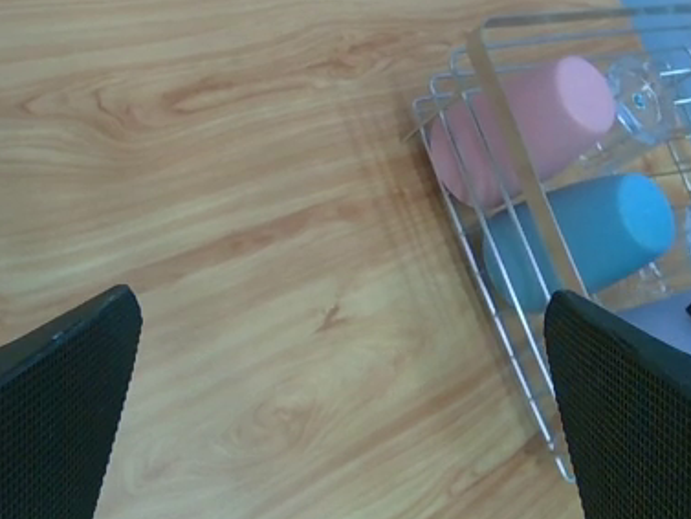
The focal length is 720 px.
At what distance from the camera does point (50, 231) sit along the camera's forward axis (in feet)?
1.202

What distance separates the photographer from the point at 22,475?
0.099m

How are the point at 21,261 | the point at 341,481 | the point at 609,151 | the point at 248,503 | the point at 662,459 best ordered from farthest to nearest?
the point at 609,151 > the point at 341,481 > the point at 248,503 > the point at 21,261 > the point at 662,459

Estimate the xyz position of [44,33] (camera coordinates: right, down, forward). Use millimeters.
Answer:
(-170, -127, 394)

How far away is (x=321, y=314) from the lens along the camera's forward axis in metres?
0.440

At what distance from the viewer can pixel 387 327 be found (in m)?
0.465

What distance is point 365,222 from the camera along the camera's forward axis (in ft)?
1.569

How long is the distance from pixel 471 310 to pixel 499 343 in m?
0.032

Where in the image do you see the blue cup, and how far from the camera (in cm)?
[607, 230], 41.3 cm

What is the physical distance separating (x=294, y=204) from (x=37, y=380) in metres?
0.354

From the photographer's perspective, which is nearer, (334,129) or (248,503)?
(248,503)

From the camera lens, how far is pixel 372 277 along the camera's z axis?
1.540ft

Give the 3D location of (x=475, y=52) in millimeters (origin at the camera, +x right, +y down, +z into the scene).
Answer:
(78, -124, 421)

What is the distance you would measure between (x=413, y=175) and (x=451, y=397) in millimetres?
157

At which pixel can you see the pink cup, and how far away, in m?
(536, 123), 0.424 m

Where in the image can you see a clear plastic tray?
(609,22)

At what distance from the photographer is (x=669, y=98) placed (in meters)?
0.511

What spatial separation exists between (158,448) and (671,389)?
31.5 centimetres

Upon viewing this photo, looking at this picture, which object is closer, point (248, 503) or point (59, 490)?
point (59, 490)

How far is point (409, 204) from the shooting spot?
0.504 meters
